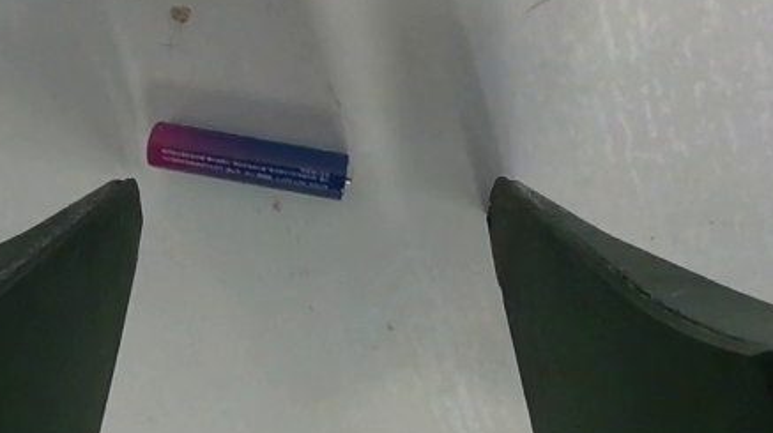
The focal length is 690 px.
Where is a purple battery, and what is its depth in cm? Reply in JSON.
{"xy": [294, 168], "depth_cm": 14.9}
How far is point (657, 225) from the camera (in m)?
0.150
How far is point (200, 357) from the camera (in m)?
0.171
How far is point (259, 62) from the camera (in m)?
0.148
